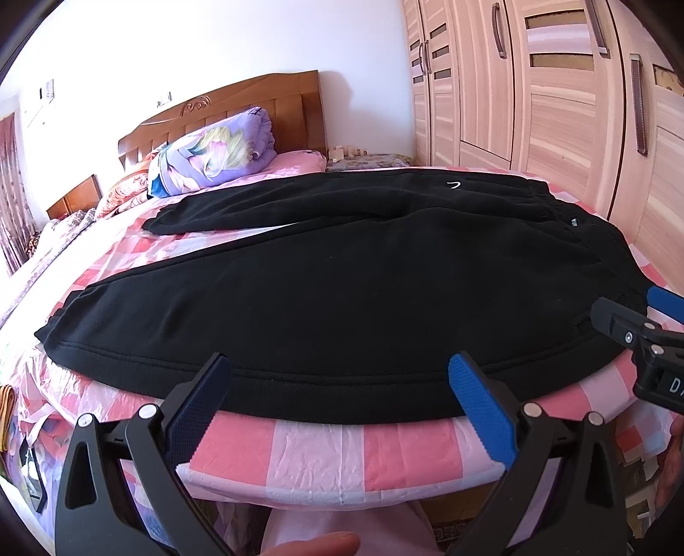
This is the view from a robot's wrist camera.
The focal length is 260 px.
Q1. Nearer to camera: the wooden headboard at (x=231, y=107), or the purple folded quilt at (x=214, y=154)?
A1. purple folded quilt

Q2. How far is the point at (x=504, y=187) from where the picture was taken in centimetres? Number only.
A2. 40.4

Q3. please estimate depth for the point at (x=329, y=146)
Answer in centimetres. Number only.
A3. 169.6

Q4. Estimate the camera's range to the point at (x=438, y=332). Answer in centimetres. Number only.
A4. 19.5

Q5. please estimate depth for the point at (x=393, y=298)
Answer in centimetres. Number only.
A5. 23.0

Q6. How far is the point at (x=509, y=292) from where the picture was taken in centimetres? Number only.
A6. 21.5

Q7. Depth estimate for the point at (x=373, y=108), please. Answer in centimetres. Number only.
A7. 152.2

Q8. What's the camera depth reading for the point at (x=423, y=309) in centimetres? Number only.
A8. 21.6

